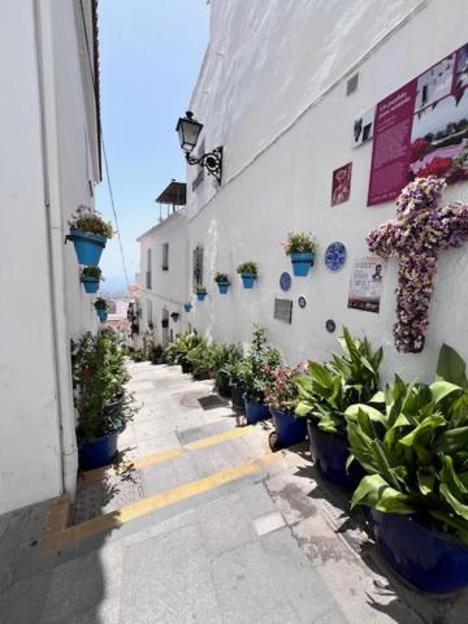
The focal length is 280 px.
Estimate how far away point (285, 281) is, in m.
3.549
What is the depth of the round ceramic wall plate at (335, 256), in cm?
267.8
